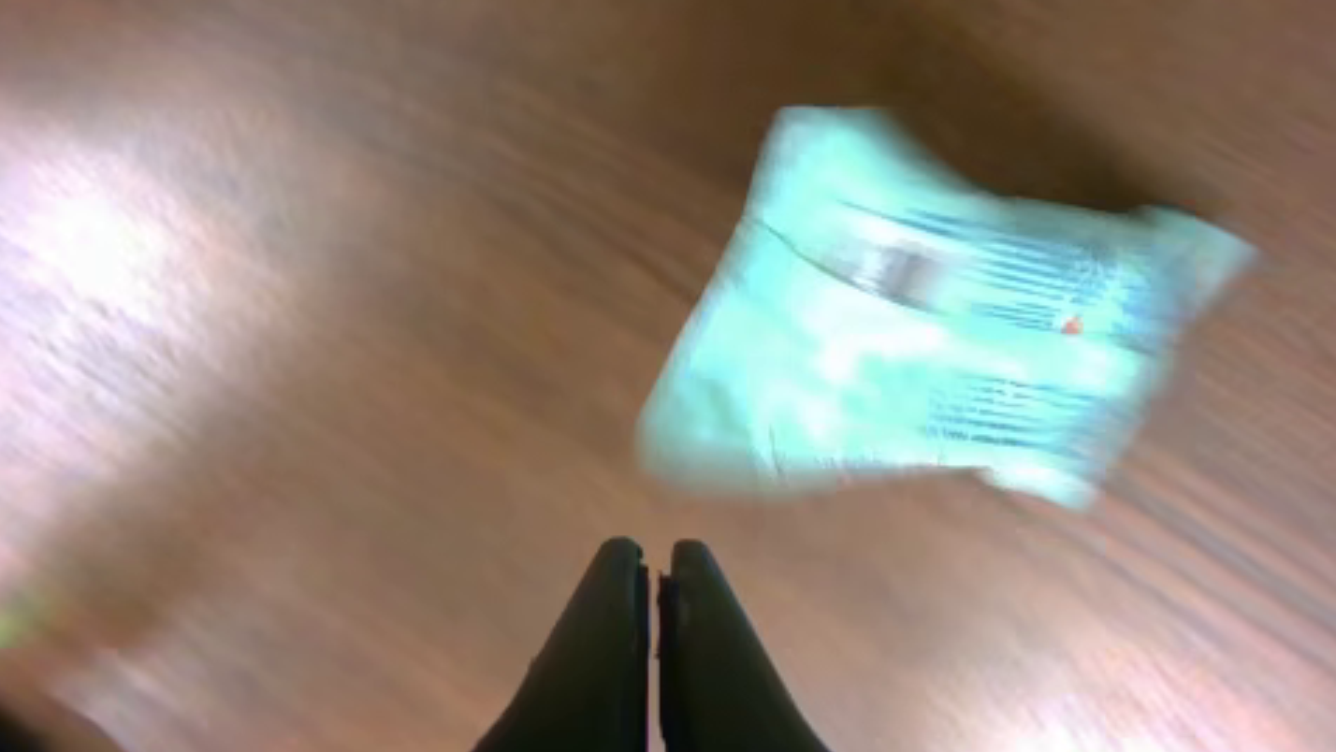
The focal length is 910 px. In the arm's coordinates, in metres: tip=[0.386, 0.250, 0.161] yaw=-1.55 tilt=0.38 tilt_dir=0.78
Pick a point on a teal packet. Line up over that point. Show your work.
Teal packet: at (933, 329)
Where the gripper would land: (809, 291)
Gap right in the image ~ 0.033 m
Gap up in the image ~ -0.007 m
Image right, in the arm's axes = (cos(yaw), sin(yaw)) = (cos(-1.55), sin(-1.55)) = (0.021, -1.000)
Image up, in the arm's axes = (-sin(yaw), cos(yaw)) = (1.000, 0.021)
Move = gap right * image right + gap up * image up = 0.033 * (0.021, -1.000) + (-0.007) * (1.000, 0.021) = (-0.006, -0.033) m
Target = tip + move = (0.386, 0.250) + (-0.006, -0.033) = (0.380, 0.217) m
Distance to move = sqrt((-0.006)**2 + (-0.033)**2) = 0.034 m
Already lined up (within 0.02 m)? 0.034 >= 0.02, so no
